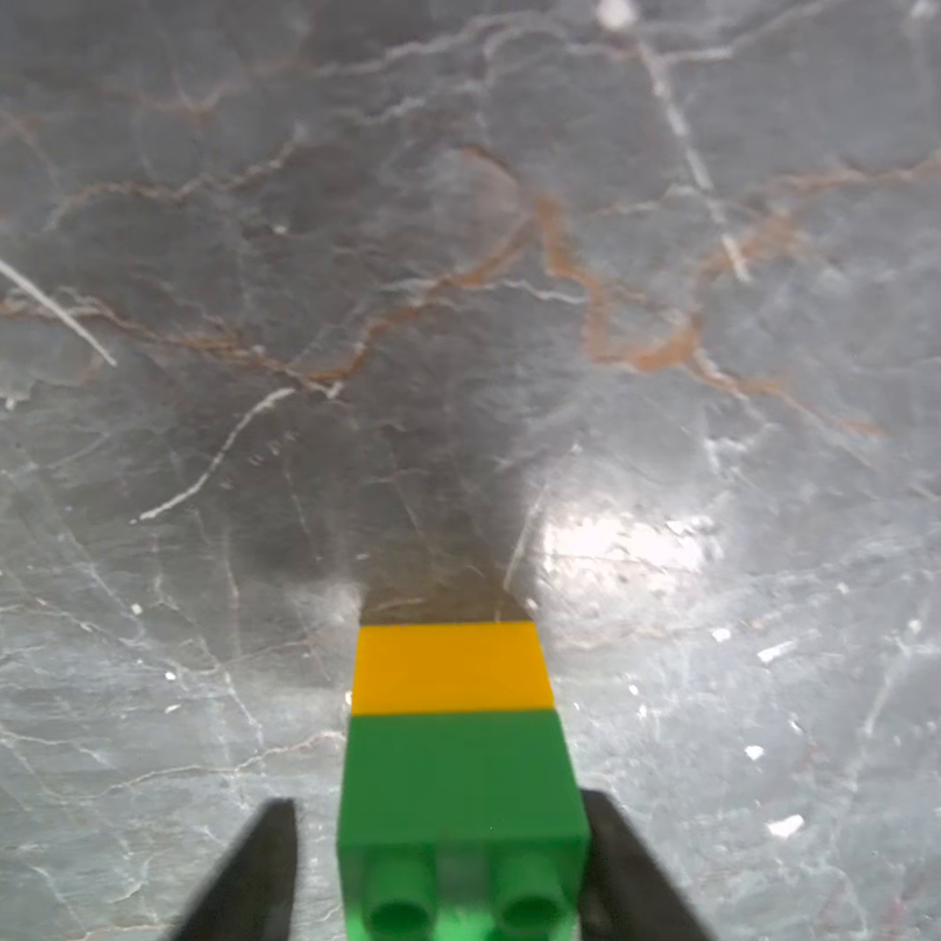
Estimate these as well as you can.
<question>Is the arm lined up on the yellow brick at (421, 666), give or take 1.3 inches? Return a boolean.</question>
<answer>True</answer>
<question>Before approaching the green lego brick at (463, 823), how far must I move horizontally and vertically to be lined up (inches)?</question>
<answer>0.1 inches to the right / 0.7 inches up</answer>
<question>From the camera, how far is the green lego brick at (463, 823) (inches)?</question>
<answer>3.0 inches</answer>
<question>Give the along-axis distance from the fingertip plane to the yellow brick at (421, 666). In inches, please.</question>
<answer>0.5 inches</answer>
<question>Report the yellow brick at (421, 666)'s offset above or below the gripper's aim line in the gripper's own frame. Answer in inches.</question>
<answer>0.8 inches up</answer>
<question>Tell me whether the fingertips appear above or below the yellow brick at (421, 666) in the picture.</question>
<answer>Below</answer>
